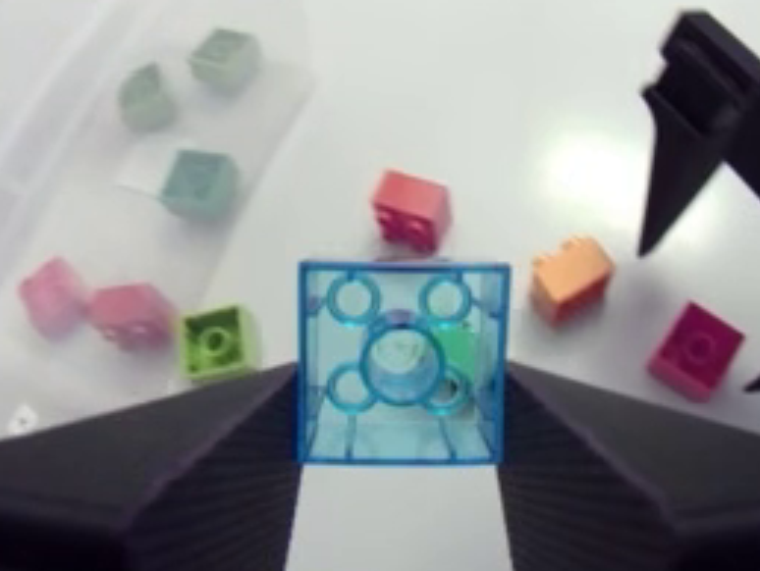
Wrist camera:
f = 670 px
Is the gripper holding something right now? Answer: Yes, there's a block held between its fingers.
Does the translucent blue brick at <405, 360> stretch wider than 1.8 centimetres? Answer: Yes
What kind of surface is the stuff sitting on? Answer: It's a smooth, white, slightly shiny surface.
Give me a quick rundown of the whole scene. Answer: A gripper with dark fingers holds a see-through blue toy brick up close to the camera. Behind it, bricks in red, orange, magenta and green are scattered on a white surface, with some more seen through a hazy translucent sheet or container on the left. Part of another black, pointed object comes in from the right.
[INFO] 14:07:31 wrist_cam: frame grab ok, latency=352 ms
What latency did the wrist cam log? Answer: 352 ms
